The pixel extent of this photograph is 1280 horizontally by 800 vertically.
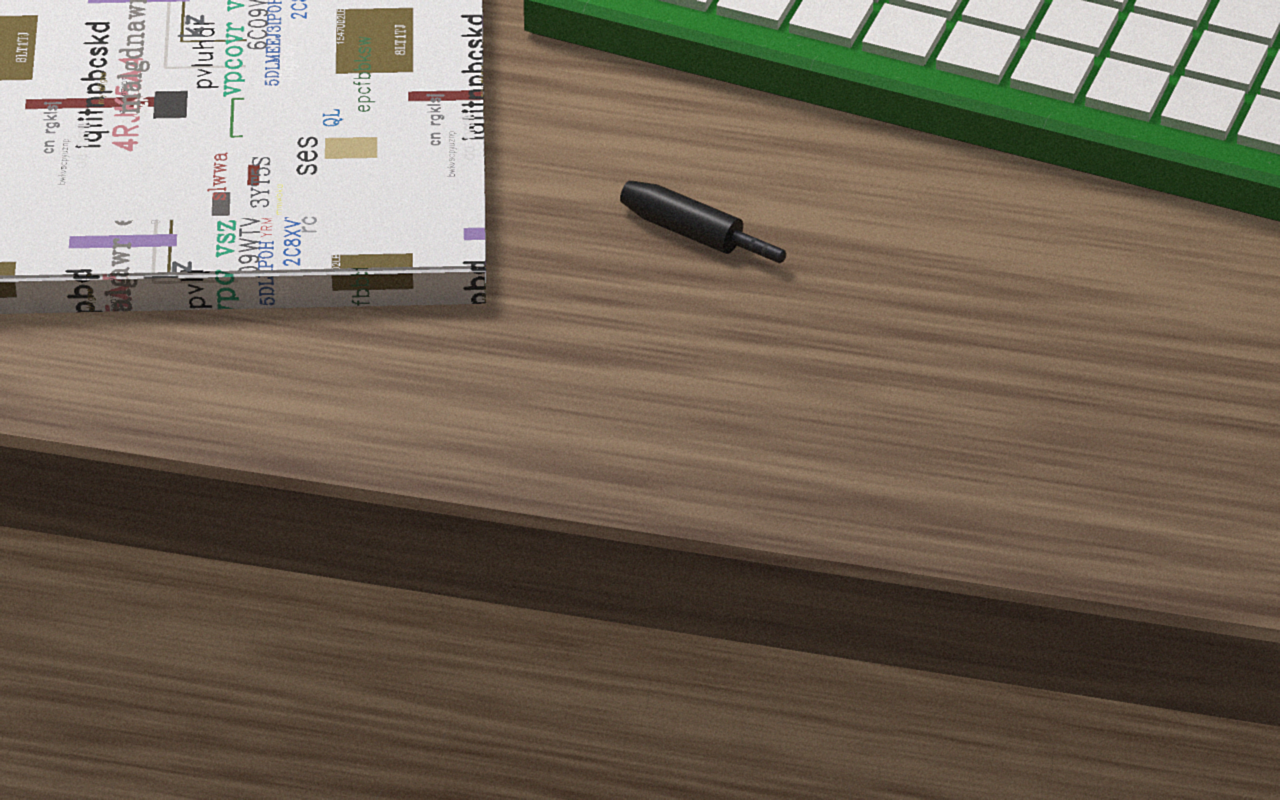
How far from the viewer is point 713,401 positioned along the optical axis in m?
1.173

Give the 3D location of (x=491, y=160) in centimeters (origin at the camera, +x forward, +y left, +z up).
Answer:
(123.6, 3.6, 5.8)

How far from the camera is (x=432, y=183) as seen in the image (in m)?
1.212

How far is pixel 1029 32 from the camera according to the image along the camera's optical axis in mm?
1250

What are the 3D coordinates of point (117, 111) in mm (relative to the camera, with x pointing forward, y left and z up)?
(1232, 126, 70)

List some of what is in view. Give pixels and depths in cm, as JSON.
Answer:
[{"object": "plug", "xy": [694, 219], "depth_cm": 120.8}]

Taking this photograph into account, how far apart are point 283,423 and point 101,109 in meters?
0.111

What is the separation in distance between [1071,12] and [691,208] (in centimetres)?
11.4

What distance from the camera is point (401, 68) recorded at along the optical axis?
4.082 ft

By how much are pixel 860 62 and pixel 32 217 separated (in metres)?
0.204

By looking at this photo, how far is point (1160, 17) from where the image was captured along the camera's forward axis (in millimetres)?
1252

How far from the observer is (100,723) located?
2.149 m

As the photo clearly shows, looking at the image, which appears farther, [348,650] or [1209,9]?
[348,650]

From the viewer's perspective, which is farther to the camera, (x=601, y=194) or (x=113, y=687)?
(x=113, y=687)

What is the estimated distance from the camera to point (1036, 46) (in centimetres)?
124.1

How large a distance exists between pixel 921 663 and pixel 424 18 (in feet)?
0.729

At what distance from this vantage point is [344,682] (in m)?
2.167
